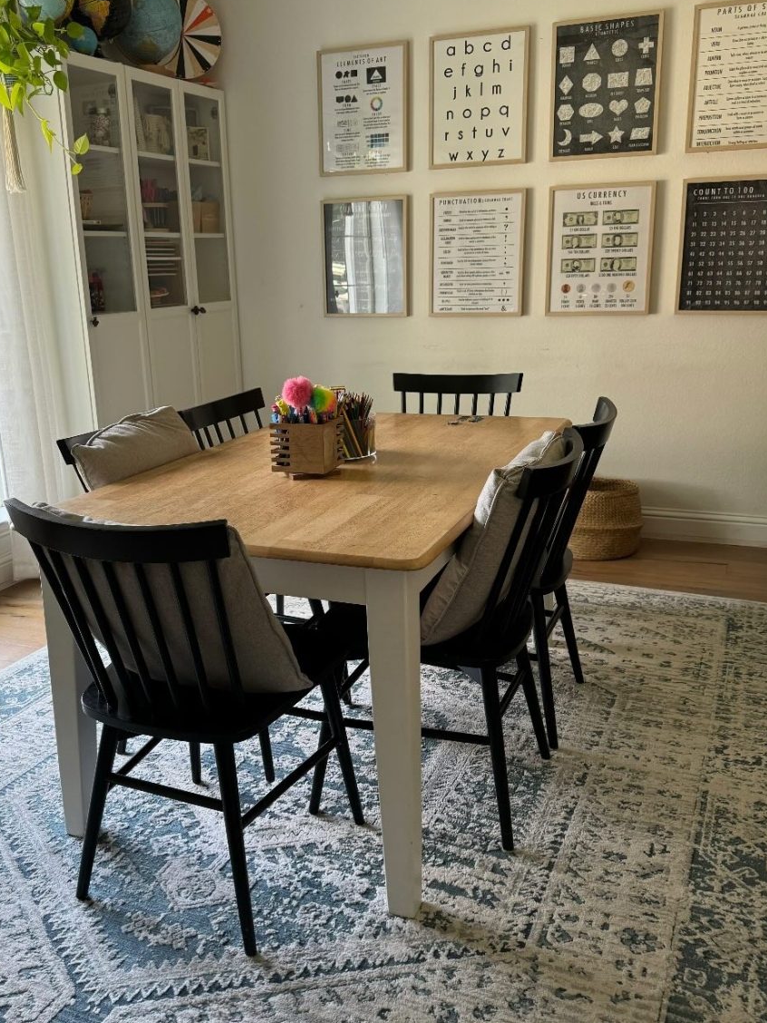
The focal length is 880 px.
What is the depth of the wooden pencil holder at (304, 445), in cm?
217.4
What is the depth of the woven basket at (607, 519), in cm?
366.2
